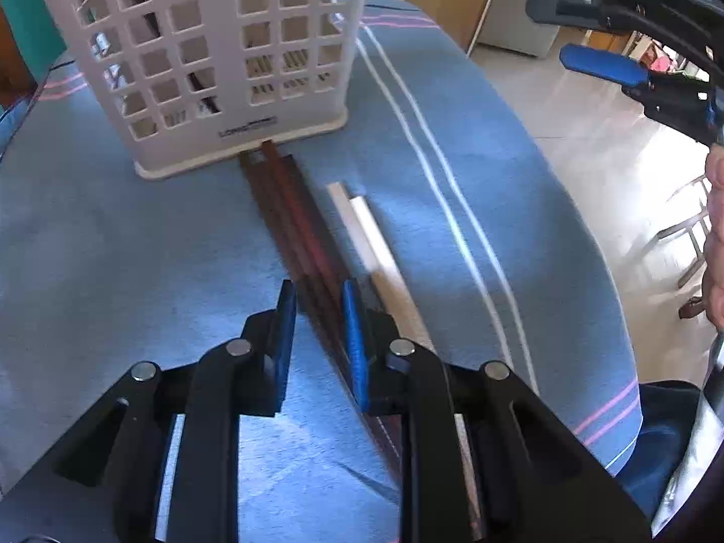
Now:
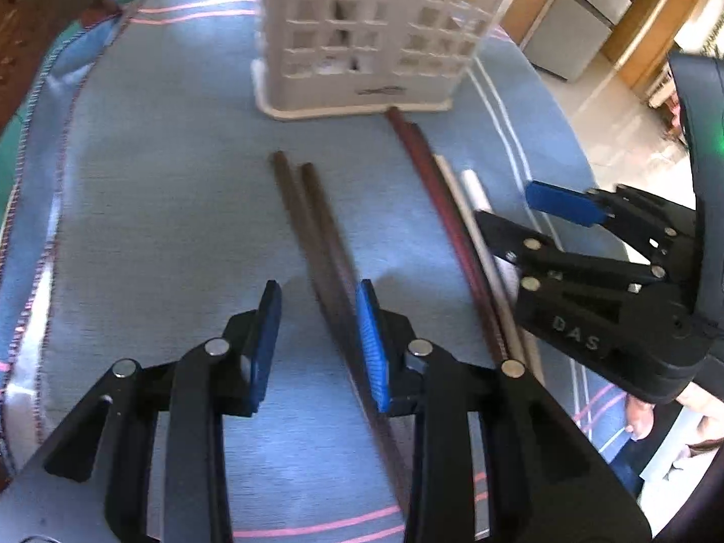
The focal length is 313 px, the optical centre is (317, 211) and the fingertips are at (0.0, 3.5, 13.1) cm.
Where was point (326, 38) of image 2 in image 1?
[154, 94]
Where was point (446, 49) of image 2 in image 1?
[304, 61]
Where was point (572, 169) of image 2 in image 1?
[516, 163]
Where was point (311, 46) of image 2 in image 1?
[145, 106]
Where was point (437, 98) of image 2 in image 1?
[324, 117]
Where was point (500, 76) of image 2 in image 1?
[417, 70]
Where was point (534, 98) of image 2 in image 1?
[460, 87]
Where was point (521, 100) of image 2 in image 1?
[444, 93]
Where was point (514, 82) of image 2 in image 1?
[435, 73]
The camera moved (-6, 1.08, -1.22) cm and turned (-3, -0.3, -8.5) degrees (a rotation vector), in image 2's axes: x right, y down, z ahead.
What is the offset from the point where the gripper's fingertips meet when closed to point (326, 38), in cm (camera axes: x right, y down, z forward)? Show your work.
Same point in image 1: (154, 94)
Lens distortion: too large to triangulate
Depth by eye ≈ 11.6 cm
Right of the camera ≈ 0.3 cm
Down from the camera ≈ -7.2 cm
From the fingertips = (right, down, depth) - fingertips = (0.3, -7.2, 11.6) - (0.0, 3.5, 13.1) = (0.3, -10.7, -1.5) cm
If I closed now, would that point be between the fingertips? no
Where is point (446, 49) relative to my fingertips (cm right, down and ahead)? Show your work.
Same point in image 1: (304, 61)
Lens distortion: too large to triangulate
Depth by eye ≈ 13.1 cm
Right of the camera ≈ 6.4 cm
Down from the camera ≈ -8.1 cm
From the fingertips = (right, down, depth) - fingertips = (6.4, -8.1, 13.1) - (0.0, 3.5, 13.1) = (6.4, -11.6, 0.0) cm
If I closed now, would that point be between the fingertips? no
